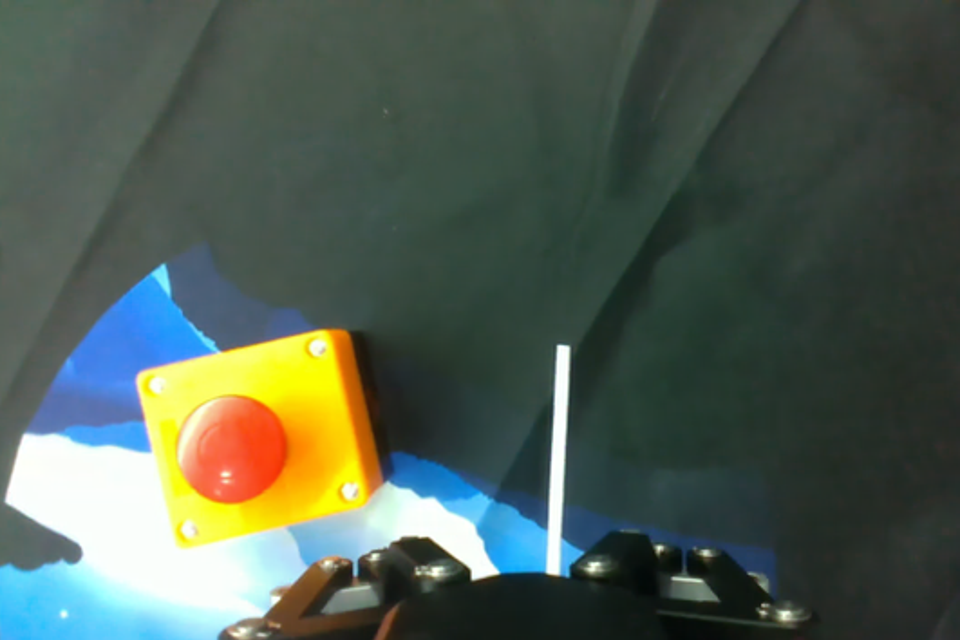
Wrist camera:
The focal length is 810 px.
Question: To pick up the red button at 230,451, how wide is it across? [cm] Answer in a sentence.
Answer: The red button at 230,451 is approximately 3.8 cm in width.

Question: Find the depth of the red button at 230,451. [cm] Answer in a sentence.
Answer: The red button at 230,451 is at a depth of 29.7 cm.

